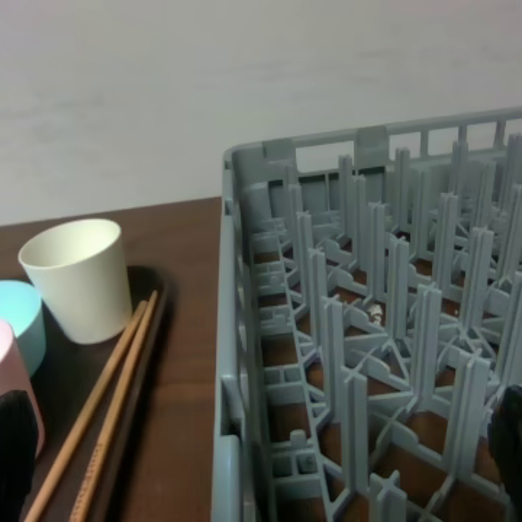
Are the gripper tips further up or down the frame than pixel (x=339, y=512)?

Up

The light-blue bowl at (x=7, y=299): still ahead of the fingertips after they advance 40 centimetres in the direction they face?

No

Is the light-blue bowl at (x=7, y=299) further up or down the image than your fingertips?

Up

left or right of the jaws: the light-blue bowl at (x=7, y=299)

Left

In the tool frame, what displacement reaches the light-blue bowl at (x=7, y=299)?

Left 20.7 centimetres, down 12.0 centimetres, forward 26.5 centimetres

